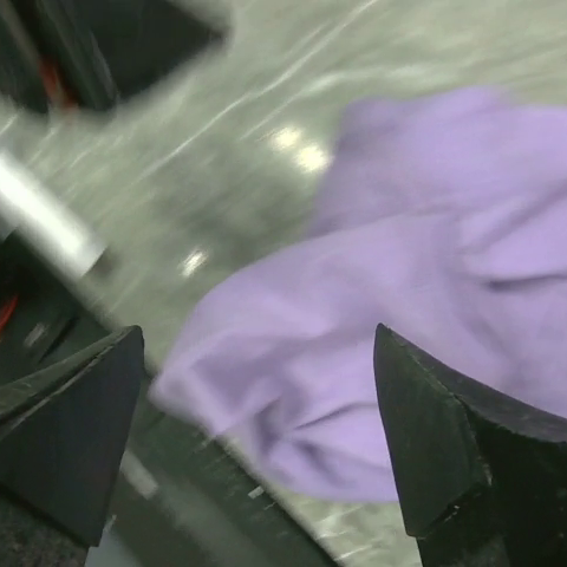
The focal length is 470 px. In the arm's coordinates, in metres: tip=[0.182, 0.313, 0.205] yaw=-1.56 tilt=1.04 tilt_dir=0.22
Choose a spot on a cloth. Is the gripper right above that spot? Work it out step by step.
Cloth: at (474, 227)
Where the gripper would land: (360, 340)
Offset right in the image ≈ 0.079 m
Offset up in the image ≈ 0.076 m
Image right, in the arm's axes = (cos(yaw), sin(yaw)) = (cos(-1.56), sin(-1.56)) = (0.011, -1.000)
Image up, in the arm's axes = (-sin(yaw), cos(yaw)) = (1.000, 0.011)
Move = offset right × image right + offset up × image up = 0.079 × (0.011, -1.000) + 0.076 × (1.000, 0.011) = (0.077, -0.078) m
Goal = tip + move = (0.182, 0.313) + (0.077, -0.078) = (0.259, 0.235) m
Length of the move = √(0.077² + (-0.078)²) = 0.110 m
Lined up (within 0.02 m)? 0.110 ≥ 0.02, so no
